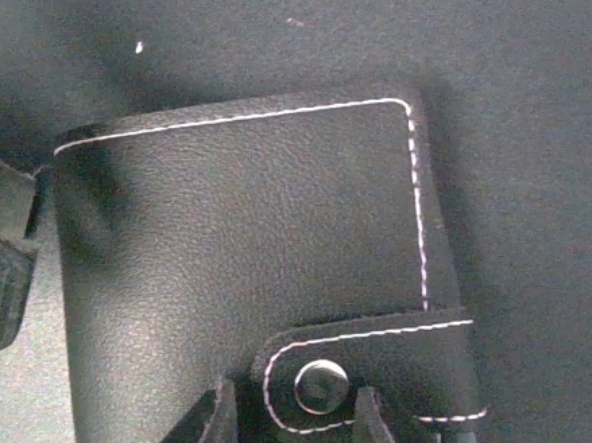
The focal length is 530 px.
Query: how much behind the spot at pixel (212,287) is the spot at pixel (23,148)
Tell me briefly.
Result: Looks like 2.8cm.
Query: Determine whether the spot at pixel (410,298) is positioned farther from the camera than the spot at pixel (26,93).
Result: No.
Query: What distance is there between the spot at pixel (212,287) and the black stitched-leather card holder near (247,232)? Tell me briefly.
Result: The distance is about 1.2cm.
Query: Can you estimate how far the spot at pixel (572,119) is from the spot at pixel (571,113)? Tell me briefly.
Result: Straight line: 0.1cm.
